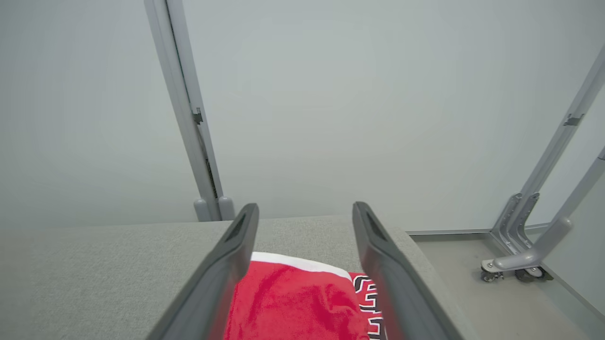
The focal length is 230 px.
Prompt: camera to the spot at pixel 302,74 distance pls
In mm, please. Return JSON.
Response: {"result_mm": 549}

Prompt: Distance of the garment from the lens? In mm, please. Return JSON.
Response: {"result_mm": 220}

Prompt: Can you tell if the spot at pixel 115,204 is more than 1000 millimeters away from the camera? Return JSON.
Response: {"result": false}

